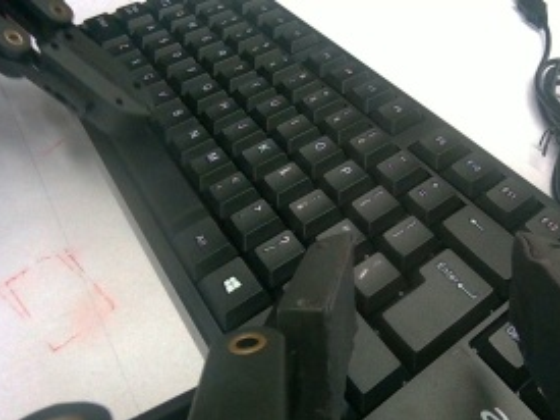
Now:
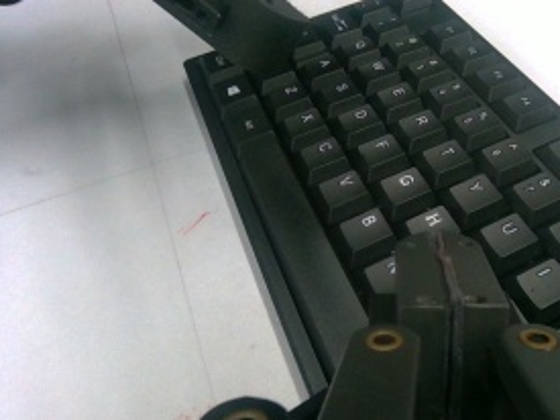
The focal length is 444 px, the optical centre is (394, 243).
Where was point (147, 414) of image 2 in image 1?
[15, 261]
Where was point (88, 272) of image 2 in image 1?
out of view
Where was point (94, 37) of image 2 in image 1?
out of view
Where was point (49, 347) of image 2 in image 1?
out of view
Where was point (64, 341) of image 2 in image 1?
out of view
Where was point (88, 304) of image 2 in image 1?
out of view
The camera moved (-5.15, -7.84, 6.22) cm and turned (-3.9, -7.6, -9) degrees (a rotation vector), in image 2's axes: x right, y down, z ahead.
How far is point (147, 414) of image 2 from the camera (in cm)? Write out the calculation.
Match in image 1: (15, 261)
Lens distortion: small
Corrected for the turn = (15, 261) rotated by (3.9, 7.6, 9) degrees = (109, 181)
Shift in y = 181 − 414 = -233 px
Pixels from centre = 181 − 243 = -62 px
Depth = (focal length × move down − pixels from centre × move ahead) / shift = (444 × (-7.84) − (-62) × 6.22) / (-233) = (-3480.96 − (-385.64)) / (-233) = -3095.32 / (-233) = 13.3 cm
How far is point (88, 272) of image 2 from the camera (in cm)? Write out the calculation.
Match in image 1: out of view, so can't triangulate
Depth by eye ≈ 15.8 cm
